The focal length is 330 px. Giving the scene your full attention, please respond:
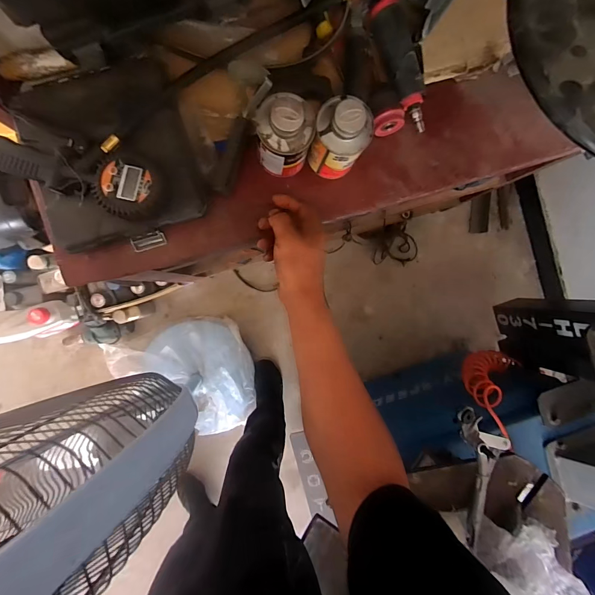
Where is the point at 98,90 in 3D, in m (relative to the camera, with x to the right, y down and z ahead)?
(-0.236, -0.245, 0.396)

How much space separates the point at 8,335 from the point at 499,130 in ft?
4.018

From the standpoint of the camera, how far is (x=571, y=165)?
1.069 metres

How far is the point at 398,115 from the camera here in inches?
17.12

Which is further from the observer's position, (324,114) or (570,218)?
(570,218)

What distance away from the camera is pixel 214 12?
359 mm

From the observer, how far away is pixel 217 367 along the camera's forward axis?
1.160m

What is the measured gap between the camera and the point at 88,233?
0.405 meters

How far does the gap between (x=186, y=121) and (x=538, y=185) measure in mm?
1254

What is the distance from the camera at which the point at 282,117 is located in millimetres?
349

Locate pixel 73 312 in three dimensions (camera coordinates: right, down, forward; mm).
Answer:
(-699, 48, 1043)

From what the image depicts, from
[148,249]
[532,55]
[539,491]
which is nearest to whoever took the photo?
[532,55]

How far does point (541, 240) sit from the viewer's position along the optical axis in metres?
1.252

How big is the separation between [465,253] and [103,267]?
126.4 cm

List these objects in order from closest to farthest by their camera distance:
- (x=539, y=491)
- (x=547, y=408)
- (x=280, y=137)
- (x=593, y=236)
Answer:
(x=280, y=137) → (x=539, y=491) → (x=547, y=408) → (x=593, y=236)

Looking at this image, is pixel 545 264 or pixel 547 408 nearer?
pixel 547 408

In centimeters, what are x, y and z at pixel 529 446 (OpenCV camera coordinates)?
(59.2, 38.0, 85.3)

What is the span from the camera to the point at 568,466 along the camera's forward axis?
79.8cm

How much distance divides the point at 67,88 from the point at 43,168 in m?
0.103

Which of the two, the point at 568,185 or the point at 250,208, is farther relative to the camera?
the point at 568,185

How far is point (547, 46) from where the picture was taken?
0.839ft

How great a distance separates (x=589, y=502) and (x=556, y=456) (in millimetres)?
114

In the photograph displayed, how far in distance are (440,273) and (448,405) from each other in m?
0.598
